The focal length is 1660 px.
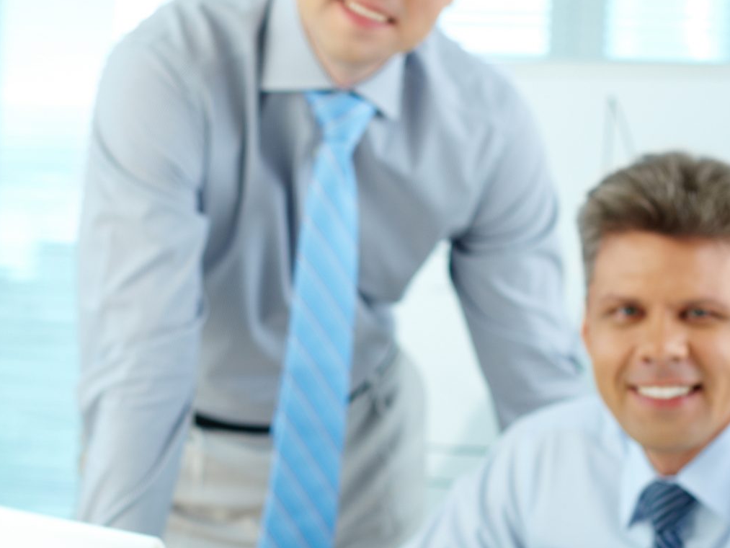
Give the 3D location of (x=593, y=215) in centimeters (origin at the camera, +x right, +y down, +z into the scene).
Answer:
(28, -7, 205)

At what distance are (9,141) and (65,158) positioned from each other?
0.48 feet

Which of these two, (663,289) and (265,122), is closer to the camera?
(663,289)

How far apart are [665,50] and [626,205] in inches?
68.4

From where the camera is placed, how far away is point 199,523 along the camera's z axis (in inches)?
96.1

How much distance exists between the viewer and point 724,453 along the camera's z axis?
75.9 inches

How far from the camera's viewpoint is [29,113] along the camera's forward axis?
398 cm

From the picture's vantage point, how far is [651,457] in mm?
2014

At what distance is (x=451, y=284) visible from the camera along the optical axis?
2912mm

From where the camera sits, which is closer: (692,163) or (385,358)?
(692,163)

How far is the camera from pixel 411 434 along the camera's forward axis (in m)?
2.64

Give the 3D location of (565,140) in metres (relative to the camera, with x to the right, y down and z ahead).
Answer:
(0.38, -0.25, 3.15)

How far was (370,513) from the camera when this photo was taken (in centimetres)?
253

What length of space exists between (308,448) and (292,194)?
367 millimetres

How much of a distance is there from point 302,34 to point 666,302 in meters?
0.67

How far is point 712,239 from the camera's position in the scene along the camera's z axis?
1.99 m

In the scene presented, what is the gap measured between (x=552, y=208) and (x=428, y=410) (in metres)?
0.68

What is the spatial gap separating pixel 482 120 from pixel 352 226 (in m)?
0.28

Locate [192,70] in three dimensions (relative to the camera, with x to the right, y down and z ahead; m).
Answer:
(-0.24, -0.28, 2.27)

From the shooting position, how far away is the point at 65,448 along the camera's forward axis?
393 cm
